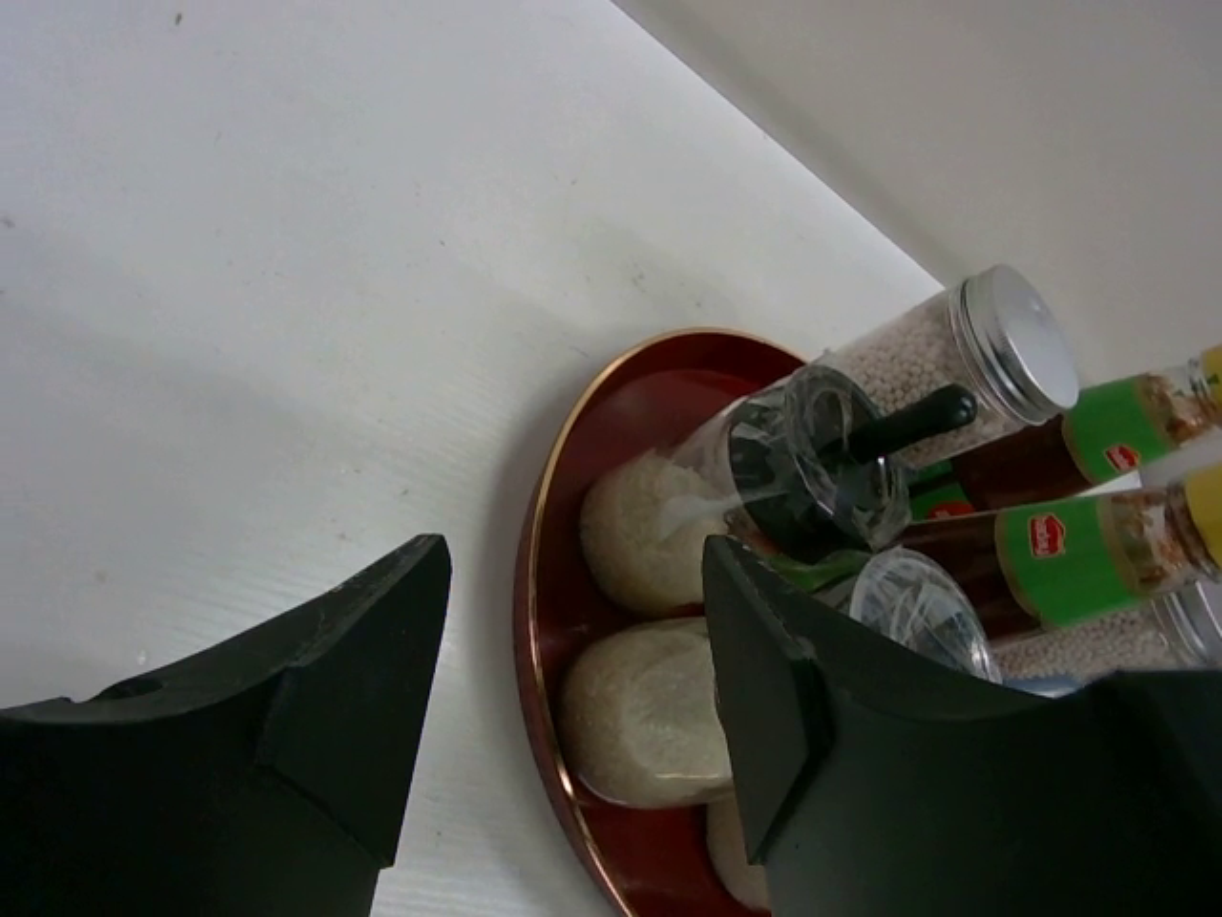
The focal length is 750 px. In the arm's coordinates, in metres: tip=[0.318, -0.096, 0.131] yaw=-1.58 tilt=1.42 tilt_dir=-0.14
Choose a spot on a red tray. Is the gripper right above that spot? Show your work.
Red tray: at (646, 860)
Where the gripper would land: (352, 664)
Error right in the image ≈ 0.118 m
Error up in the image ≈ -0.055 m
Image right, in the arm's axes = (cos(yaw), sin(yaw)) = (cos(-1.58), sin(-1.58)) = (-0.009, -1.000)
Image up, in the arm's axes = (-sin(yaw), cos(yaw)) = (1.000, -0.009)
Move = error right × image right + error up × image up = 0.118 × (-0.009, -1.000) + (-0.055) × (1.000, -0.009) = (-0.056, -0.118) m
Target = tip + move = (0.318, -0.096) + (-0.056, -0.118) = (0.262, -0.214) m
Distance to move = √((-0.056)² + (-0.118)²) = 0.131 m
Lined up (within 0.02 m)? 0.131 ≥ 0.02, so no
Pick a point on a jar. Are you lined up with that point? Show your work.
Jar: at (642, 736)
Where the gripper would land: (352, 664)
Error right in the image ≈ 0.083 m
Error up in the image ≈ -0.019 m
Image right, in the arm's axes = (cos(yaw), sin(yaw)) = (cos(-1.58), sin(-1.58)) = (-0.009, -1.000)
Image up, in the arm's axes = (-sin(yaw), cos(yaw)) = (1.000, -0.009)
Move = error right × image right + error up × image up = 0.083 × (-0.009, -1.000) + (-0.019) × (1.000, -0.009) = (-0.020, -0.083) m
Target = tip + move = (0.318, -0.096) + (-0.020, -0.083) = (0.298, -0.179) m
Distance to move = √((-0.020)² + (-0.083)²) = 0.085 m
Lined up (within 0.02 m)? 0.085 ≥ 0.02, so no
